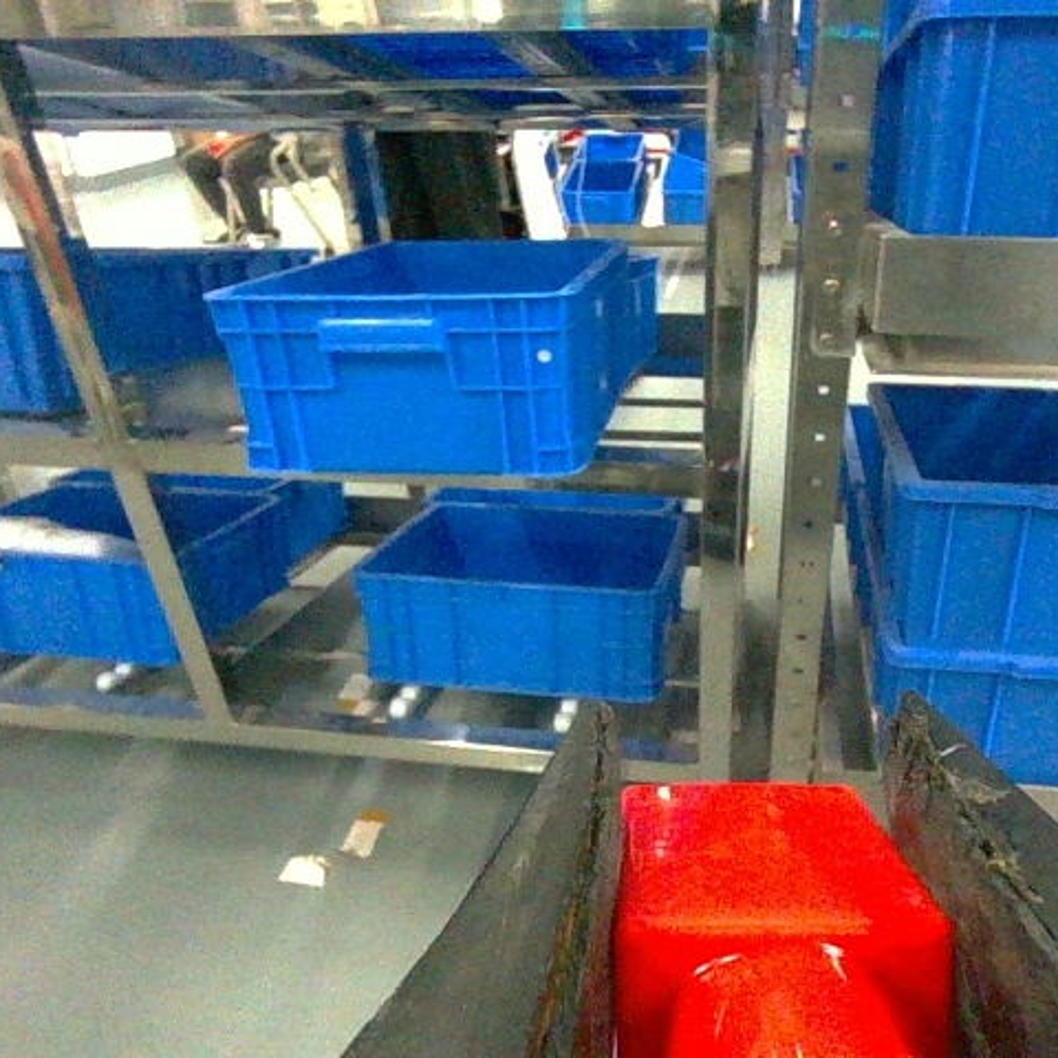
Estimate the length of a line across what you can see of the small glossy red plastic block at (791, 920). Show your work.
Actual size ≈ 2.9 cm
Opposite edges: (616, 920), (948, 920)
Size in pixels = 948 - 616 = 332 px
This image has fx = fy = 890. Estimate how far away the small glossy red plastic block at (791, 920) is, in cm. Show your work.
Depth = focal length · actual size / size in pixels = 890 · 2.9 / 332 = 7.8 cm
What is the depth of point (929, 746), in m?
0.088
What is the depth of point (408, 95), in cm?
109.0
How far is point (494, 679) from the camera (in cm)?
121.6
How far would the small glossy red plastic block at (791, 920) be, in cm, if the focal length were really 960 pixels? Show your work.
Depth = focal length · actual size / size in pixels = 960 · 2.9 / 332 = 8.4 cm
